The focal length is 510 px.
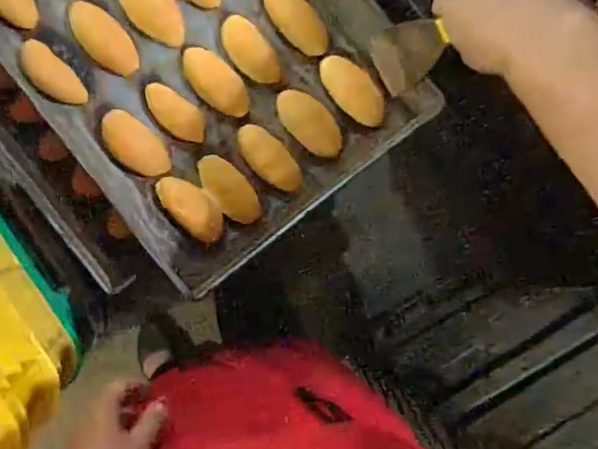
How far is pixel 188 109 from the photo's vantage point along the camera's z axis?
584 millimetres

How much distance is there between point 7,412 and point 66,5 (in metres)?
0.448

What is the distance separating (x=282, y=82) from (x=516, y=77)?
288mm

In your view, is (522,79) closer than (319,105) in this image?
Yes

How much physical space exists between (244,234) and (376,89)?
23.0 centimetres

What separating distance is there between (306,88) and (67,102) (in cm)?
28.2

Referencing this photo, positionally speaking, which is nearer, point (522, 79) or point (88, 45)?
point (522, 79)

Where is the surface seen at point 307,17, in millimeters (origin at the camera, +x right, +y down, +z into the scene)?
(4, -245, 618)

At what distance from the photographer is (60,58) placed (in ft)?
1.820

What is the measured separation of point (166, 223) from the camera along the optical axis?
586 millimetres

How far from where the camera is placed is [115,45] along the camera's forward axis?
0.559 metres

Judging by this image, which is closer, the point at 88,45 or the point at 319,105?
the point at 88,45

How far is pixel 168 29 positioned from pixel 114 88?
94 millimetres

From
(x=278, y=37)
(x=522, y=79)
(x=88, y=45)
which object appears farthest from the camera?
(x=278, y=37)

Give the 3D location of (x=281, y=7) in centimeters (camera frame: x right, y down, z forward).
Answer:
(-2.5, -25.6, 60.9)

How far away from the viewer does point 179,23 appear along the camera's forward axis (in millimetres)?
582

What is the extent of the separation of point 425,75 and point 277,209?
0.216 m

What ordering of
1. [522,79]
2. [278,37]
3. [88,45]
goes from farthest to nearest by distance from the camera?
[278,37], [88,45], [522,79]

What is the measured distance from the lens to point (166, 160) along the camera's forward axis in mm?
579

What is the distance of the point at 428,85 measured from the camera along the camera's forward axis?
1.954ft

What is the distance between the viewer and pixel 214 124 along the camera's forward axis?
23.32 inches

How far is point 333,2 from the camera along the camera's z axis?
624 mm

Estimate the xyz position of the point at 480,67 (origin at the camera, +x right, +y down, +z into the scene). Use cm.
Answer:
(13.5, -12.1, 43.2)
